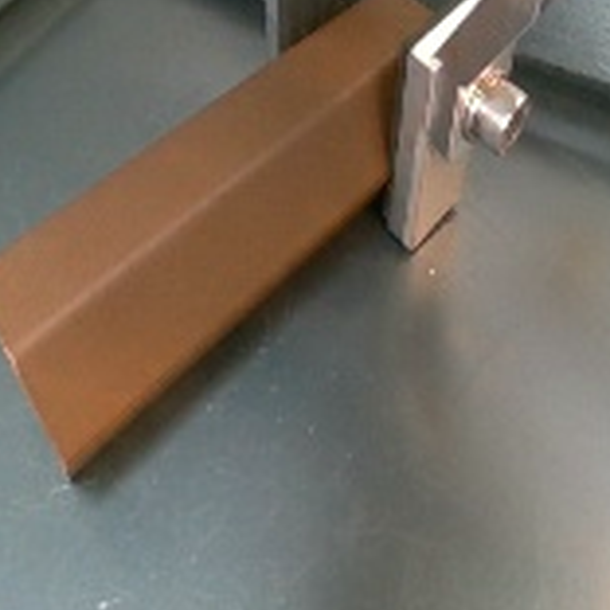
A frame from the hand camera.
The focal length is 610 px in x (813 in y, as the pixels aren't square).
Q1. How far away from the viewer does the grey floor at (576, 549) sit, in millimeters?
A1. 107 mm

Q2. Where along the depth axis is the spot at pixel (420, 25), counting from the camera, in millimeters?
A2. 146 mm

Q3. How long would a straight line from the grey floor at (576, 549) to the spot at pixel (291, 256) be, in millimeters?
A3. 71 mm

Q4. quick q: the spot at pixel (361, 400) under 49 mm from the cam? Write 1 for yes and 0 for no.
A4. 0

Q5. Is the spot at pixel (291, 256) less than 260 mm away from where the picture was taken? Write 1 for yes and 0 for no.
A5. 1

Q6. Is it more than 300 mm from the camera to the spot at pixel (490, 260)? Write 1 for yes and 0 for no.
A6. 0

